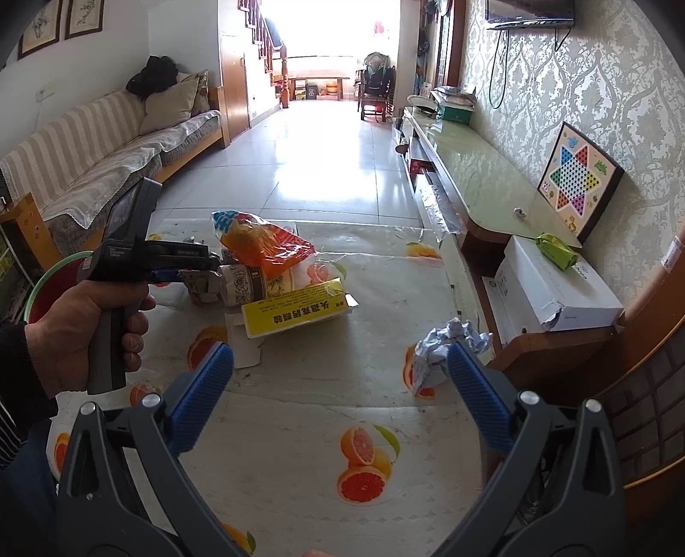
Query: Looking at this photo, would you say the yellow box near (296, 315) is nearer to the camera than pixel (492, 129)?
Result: yes
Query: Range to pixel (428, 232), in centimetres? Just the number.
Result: 43.3
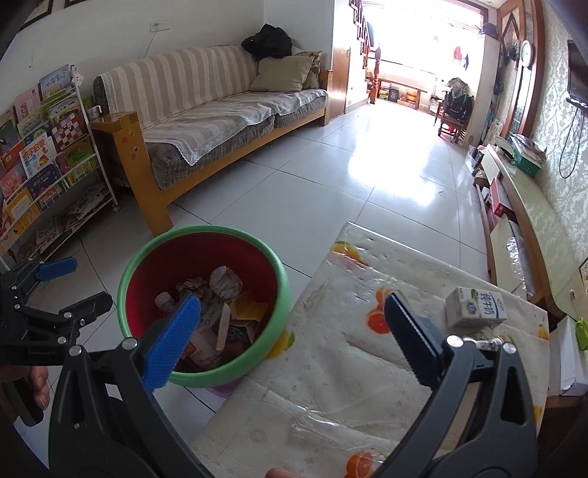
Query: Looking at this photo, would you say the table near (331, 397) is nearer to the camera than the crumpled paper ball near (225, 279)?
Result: yes
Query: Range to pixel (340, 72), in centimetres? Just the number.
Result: 194.3
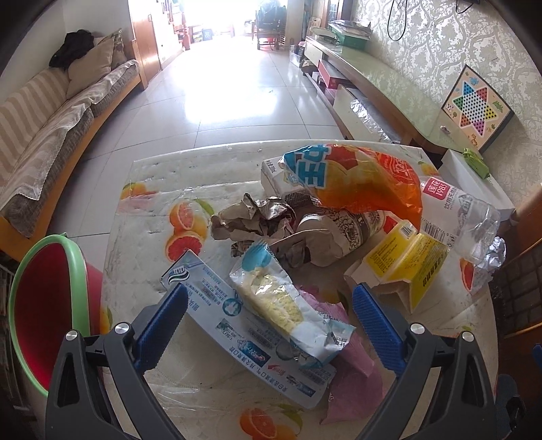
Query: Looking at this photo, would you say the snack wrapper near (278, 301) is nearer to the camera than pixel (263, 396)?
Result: yes
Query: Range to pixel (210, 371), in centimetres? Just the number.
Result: 14.6
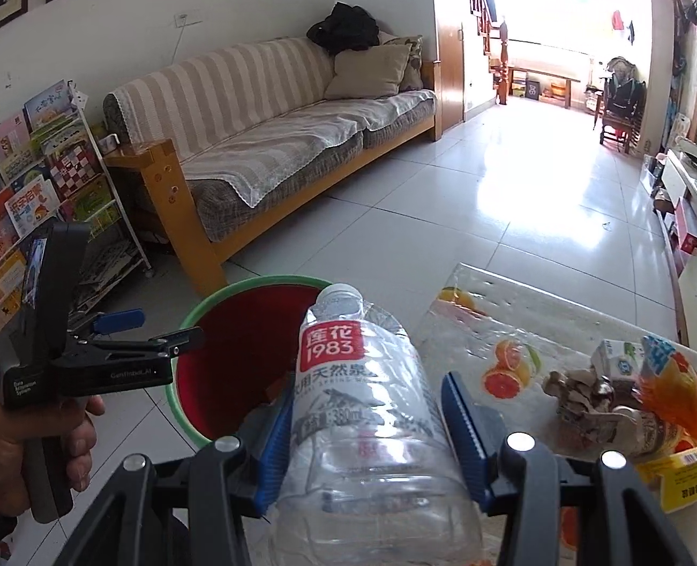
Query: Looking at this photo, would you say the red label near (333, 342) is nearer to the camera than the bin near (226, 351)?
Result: yes
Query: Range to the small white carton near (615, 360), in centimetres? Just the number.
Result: 24.1
